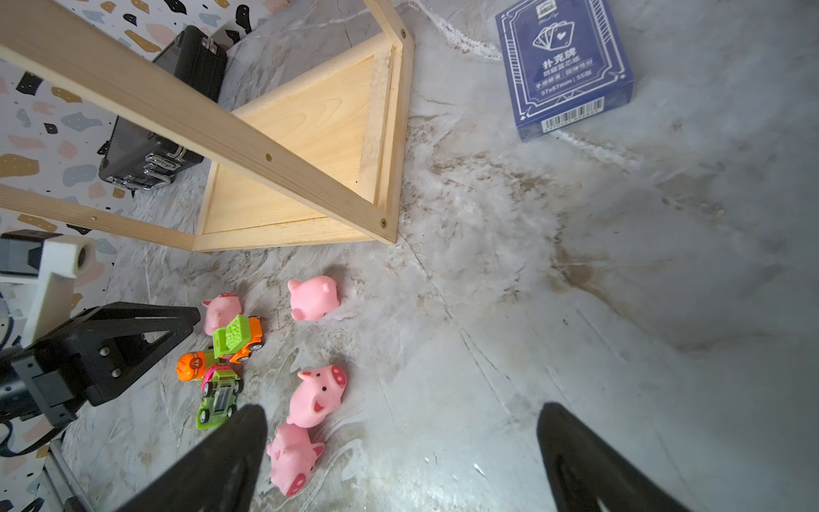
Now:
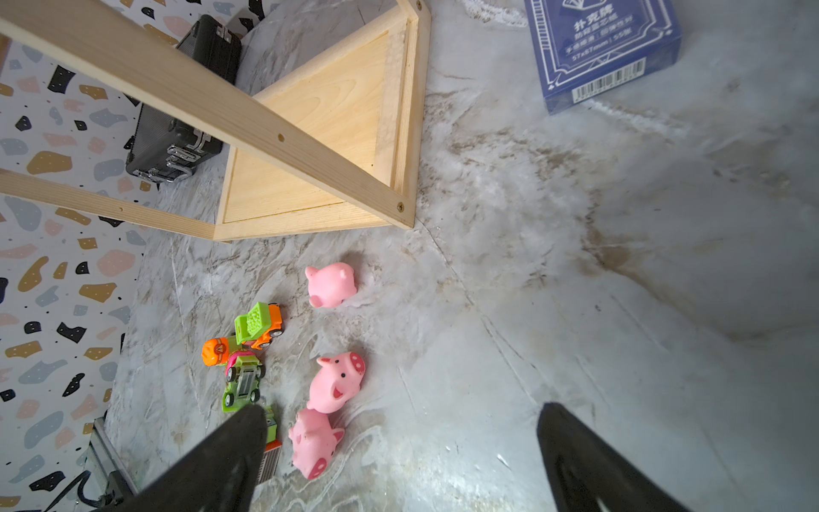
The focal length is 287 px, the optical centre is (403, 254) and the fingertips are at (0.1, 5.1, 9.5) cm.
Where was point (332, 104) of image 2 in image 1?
[318, 121]
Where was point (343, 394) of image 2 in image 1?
[323, 408]
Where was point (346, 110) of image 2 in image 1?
[331, 127]
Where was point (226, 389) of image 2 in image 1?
[202, 405]
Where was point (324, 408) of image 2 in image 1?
[304, 423]
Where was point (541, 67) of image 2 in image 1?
[514, 99]
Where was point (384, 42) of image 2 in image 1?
[369, 66]
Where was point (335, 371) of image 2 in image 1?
[316, 385]
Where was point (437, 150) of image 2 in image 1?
[419, 170]
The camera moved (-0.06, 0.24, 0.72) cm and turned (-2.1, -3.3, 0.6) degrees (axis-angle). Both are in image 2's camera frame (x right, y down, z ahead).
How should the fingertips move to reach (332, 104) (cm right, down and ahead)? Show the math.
Same point in image 1: (318, 121)
Lens distortion: small
Without the rotation = (318, 121) rotated by (2.1, 3.3, -0.6) degrees = (333, 111)
Disparity in y = 111 - 104 = 7 px, too small to triangulate
Estimated depth ≈ 27.7 cm
Right of the camera ≈ -6.8 cm
Down from the camera ≈ -13.4 cm
Offset = (right, down, depth) - fingertips = (-6.8, -13.4, 27.7) - (0.1, 5.1, 9.5) = (-6.9, -18.5, 18.2) cm
Between the fingers? no
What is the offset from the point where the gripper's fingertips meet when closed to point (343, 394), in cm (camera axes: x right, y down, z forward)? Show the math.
Same point in image 1: (323, 408)
Lens distortion: small
Without the rotation = (323, 408) rotated by (2.1, 3.3, -0.6) degrees = (343, 393)
Disparity in y = 393 - 394 = -1 px, too small to triangulate
Estimated depth ≈ 20.7 cm
Right of the camera ≈ -4.3 cm
Down from the camera ≈ 9.5 cm
Offset = (right, down, depth) - fingertips = (-4.3, 9.5, 20.7) - (0.1, 5.1, 9.5) = (-4.4, 4.4, 11.2) cm
Between the fingers? no
